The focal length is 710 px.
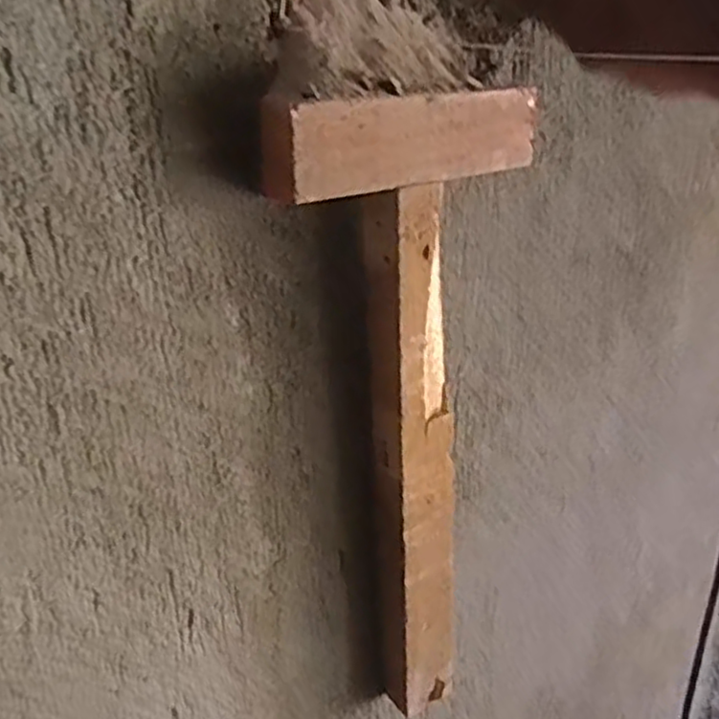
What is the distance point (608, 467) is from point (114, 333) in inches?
26.33

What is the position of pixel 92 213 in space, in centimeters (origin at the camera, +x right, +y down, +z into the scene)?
(-14.2, -7.8, 39.2)

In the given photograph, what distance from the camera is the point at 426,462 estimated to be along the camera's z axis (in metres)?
0.57

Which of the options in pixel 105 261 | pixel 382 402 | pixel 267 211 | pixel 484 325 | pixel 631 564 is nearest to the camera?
pixel 105 261

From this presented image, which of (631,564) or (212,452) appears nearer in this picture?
(212,452)

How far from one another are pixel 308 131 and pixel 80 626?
0.34m

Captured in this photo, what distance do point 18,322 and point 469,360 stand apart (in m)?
0.37

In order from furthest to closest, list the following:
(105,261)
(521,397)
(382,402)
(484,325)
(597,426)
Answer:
(597,426) > (521,397) > (484,325) > (382,402) > (105,261)

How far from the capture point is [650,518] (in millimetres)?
1028

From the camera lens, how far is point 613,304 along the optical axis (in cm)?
76.9

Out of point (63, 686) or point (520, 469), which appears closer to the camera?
point (63, 686)

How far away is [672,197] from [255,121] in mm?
543

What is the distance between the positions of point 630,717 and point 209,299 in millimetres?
1152

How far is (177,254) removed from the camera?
43.0 cm

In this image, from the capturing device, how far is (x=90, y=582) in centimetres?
45.7

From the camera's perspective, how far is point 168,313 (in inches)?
17.18

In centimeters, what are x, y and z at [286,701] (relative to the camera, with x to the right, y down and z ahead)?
(-6.2, 29.7, 61.3)

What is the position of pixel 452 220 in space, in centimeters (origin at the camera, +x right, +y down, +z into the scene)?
(7.5, -11.1, 56.7)

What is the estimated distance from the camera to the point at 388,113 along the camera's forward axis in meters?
0.45

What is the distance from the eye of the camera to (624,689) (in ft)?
3.83

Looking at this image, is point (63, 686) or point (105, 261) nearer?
point (105, 261)

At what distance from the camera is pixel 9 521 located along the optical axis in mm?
412

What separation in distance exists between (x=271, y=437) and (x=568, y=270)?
353mm
